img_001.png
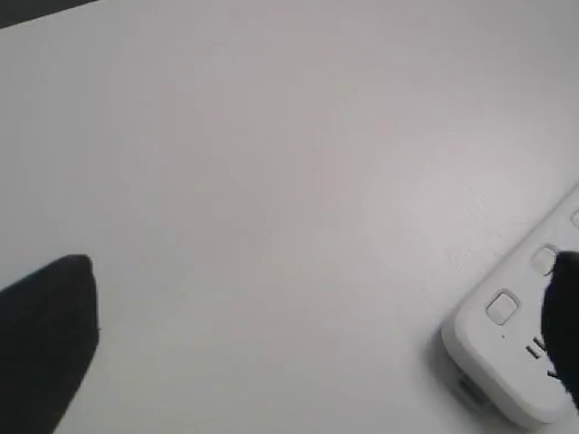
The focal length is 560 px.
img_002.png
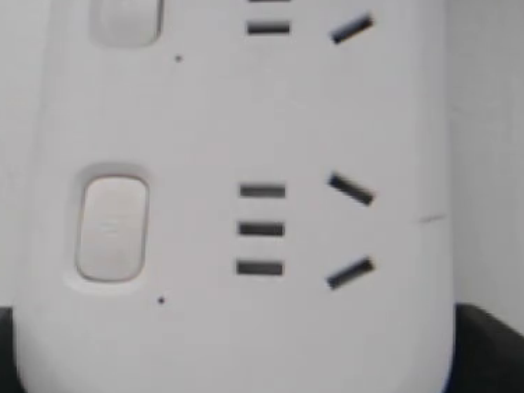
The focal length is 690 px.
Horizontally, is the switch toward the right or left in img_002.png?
Left
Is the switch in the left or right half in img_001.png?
Right
